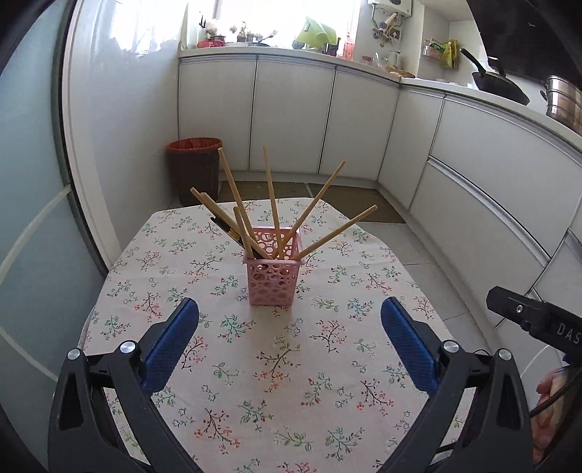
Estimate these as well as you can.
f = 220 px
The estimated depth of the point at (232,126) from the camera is 1.035 m.
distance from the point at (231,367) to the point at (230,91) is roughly 1.139 m
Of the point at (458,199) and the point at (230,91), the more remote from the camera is the point at (230,91).
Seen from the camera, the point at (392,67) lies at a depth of 1.053 m.
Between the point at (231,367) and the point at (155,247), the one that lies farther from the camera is the point at (155,247).
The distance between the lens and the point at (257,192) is 1.183 m.
